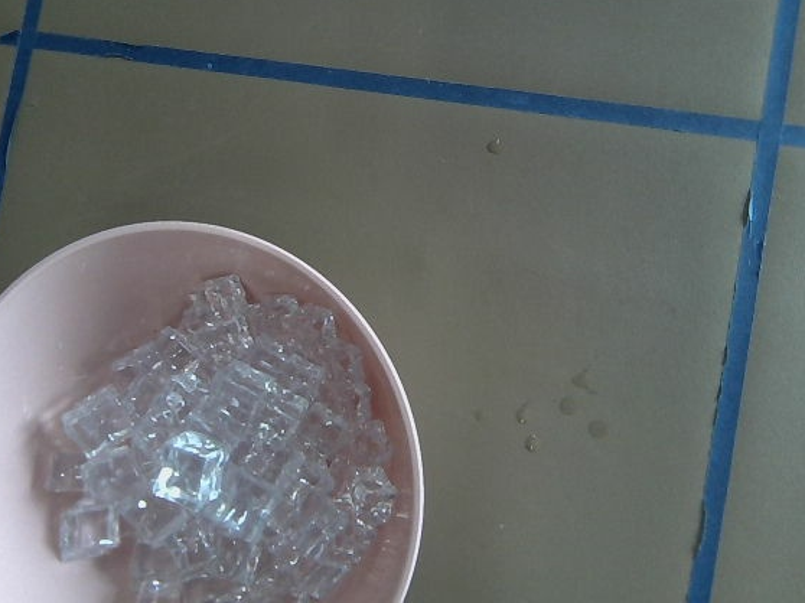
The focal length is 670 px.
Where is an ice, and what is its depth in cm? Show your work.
Position in the image: (87, 534)
Endpoints: (59, 530), (117, 530)
Span in pixels = 117 - 59 = 58 px
Actual span ≈ 2.7 cm
Distance = focal length × actual span / span in pixels = 670 × 2.7 / 58 = 31.2 cm
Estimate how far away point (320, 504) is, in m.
0.301
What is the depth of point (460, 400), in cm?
33.6
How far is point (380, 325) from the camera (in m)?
0.346
